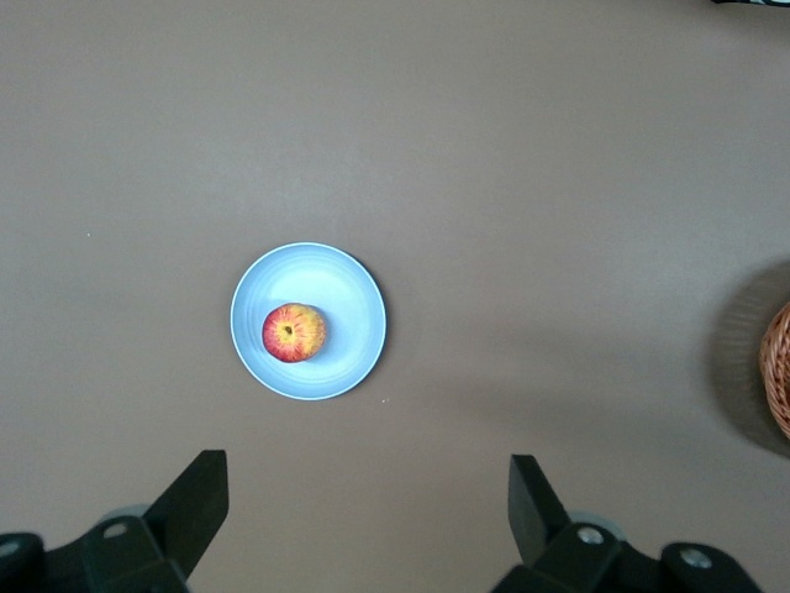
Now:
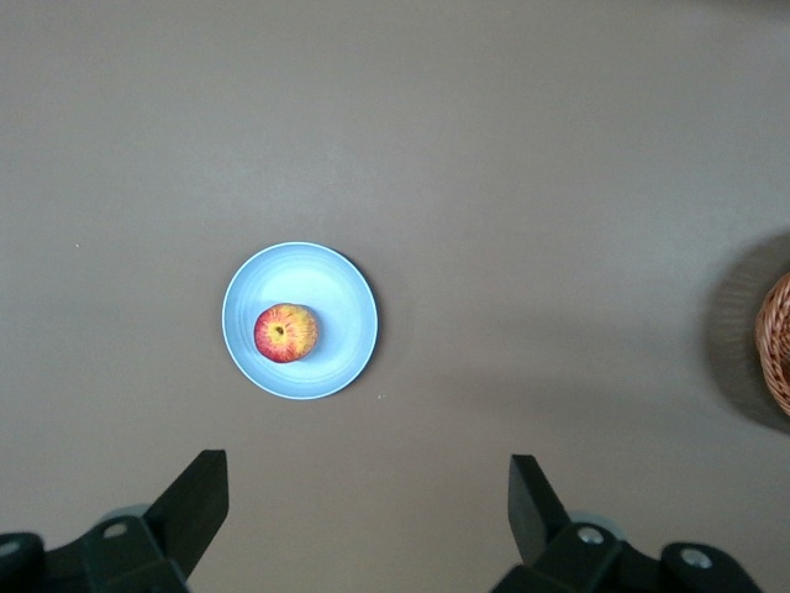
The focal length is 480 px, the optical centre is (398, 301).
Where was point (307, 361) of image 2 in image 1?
[314, 362]
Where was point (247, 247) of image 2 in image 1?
[259, 245]
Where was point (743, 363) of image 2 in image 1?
[746, 385]
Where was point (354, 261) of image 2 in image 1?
[365, 264]
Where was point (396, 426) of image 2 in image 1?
[399, 431]
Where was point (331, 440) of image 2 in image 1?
[333, 442]
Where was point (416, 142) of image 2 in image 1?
[433, 150]
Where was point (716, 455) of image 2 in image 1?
[715, 475]
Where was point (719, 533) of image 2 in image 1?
hidden
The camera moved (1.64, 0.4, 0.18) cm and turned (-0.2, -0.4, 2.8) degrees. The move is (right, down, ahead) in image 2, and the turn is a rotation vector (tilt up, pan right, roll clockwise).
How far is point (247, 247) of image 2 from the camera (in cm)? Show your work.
Match in image 1: (259, 245)
Lens distortion: small
Corrected for the turn = (259, 245) rotated by (0.2, 0.4, -2.8) degrees = (260, 250)
Parallax in x = 260 - 247 = 13 px
Pixels from centre = 260 - 398 = -138 px
Depth = (focal length * move right - pixels from centre * move ahead) / parallax = (480 * 1.64 - (-138) * 0.18) / 13 = (787.2 - (-24.84)) / 13 = 812.04 / 13 = 62.5 cm
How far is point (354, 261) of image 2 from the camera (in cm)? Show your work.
Match in image 1: (365, 264)
Lens distortion: small
Corrected for the turn = (365, 264) rotated by (0.2, 0.4, -2.8) degrees = (367, 264)
Parallax in x = 367 - 354 = 13 px
Pixels from centre = 367 - 398 = -31 px
Depth = (focal length * move right - pixels from centre * move ahead) / parallax = (480 * 1.64 - (-31) * 0.18) / 13 = (787.2 - (-5.58)) / 13 = 792.78 / 13 = 61.0 cm
